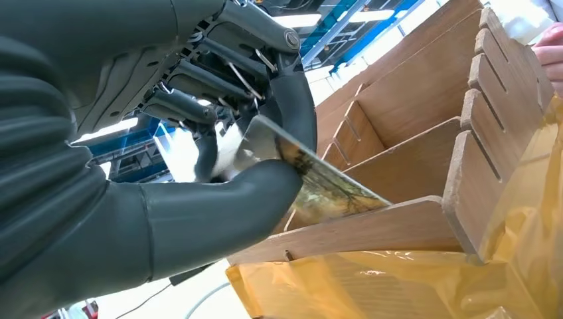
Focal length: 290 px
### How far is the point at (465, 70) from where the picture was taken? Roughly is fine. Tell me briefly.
Close to 15 cm.

